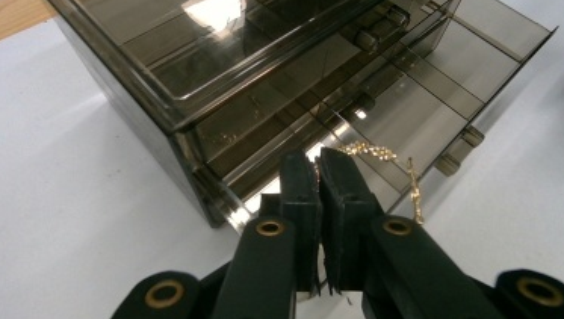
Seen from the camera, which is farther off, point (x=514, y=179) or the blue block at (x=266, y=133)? no blue block in view
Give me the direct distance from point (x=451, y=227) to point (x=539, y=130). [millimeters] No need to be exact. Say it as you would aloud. one hundred fourteen millimetres
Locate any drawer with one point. (x=443, y=89)
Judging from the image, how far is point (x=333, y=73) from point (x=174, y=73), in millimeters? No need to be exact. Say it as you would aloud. eighty-three millimetres
